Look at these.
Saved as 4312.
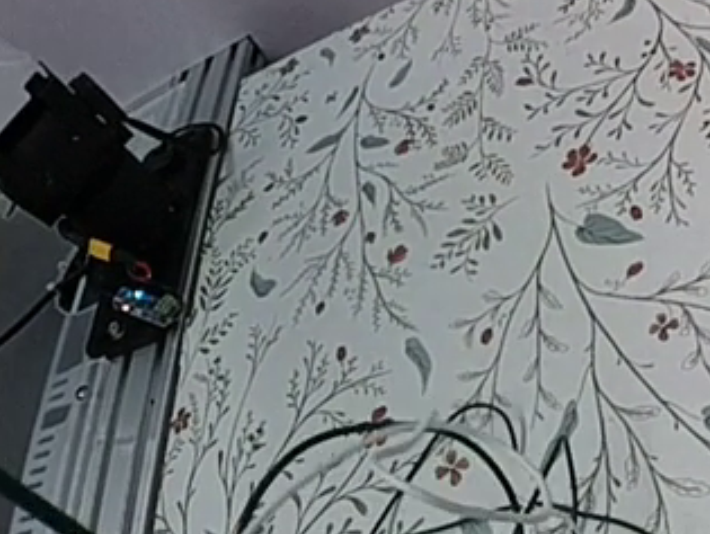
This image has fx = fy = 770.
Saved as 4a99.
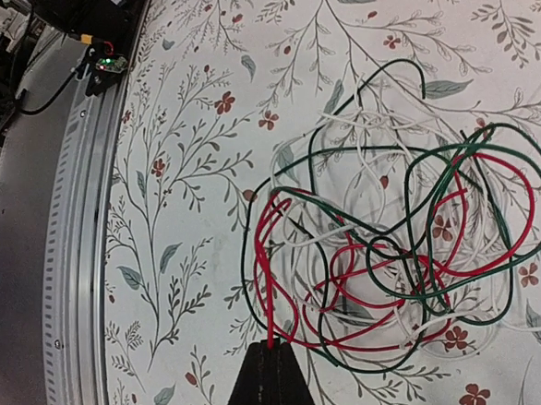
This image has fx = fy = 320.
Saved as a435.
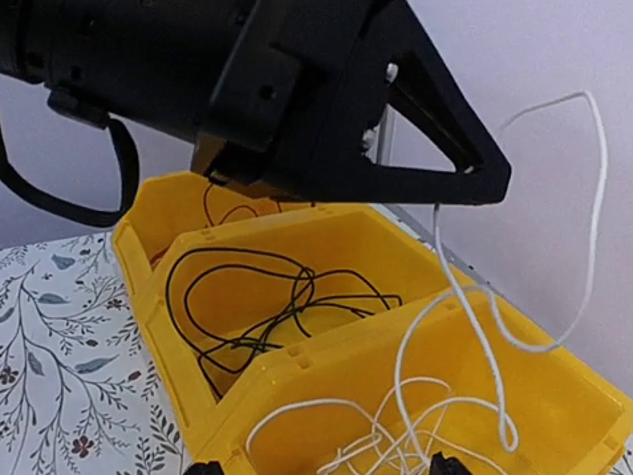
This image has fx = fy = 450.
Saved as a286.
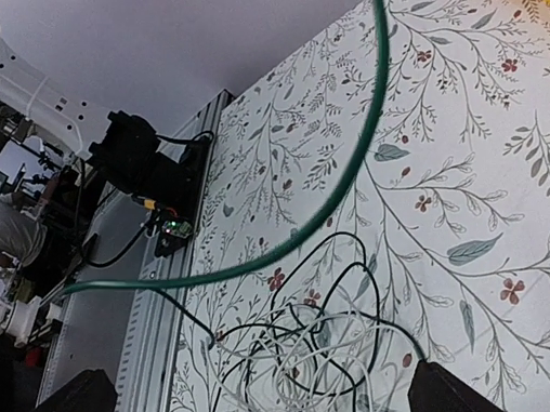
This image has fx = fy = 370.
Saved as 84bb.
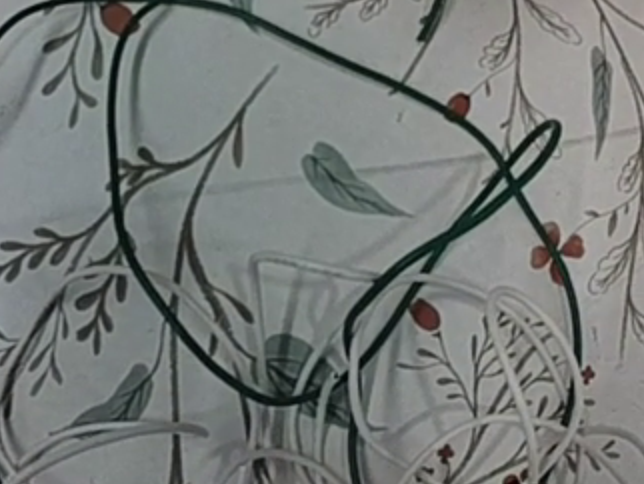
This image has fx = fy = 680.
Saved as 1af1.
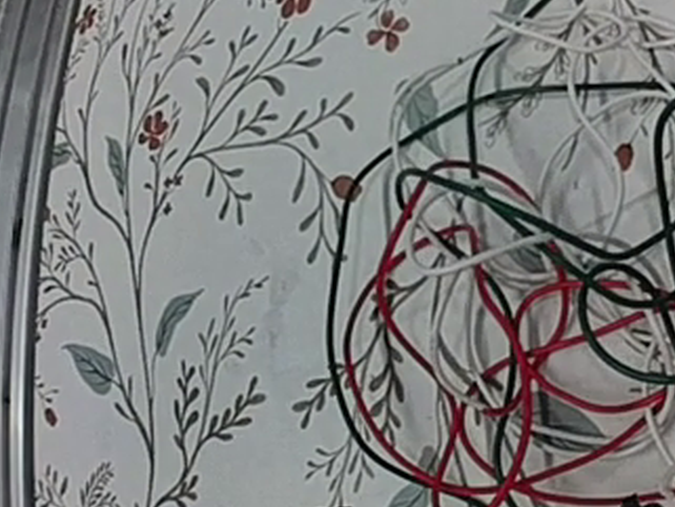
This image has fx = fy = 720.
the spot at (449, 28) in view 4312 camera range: 500 millimeters
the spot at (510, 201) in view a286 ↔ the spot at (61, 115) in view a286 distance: 440 millimeters
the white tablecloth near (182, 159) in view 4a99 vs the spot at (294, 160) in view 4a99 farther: The white tablecloth near (182, 159) in view 4a99
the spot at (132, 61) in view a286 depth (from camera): 594 millimeters
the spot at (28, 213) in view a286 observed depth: 2652 millimeters
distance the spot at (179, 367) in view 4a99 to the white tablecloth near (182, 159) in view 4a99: 158 millimeters
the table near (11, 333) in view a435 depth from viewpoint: 293 millimeters
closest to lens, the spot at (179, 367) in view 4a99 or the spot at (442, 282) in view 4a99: The spot at (442, 282) in view 4a99
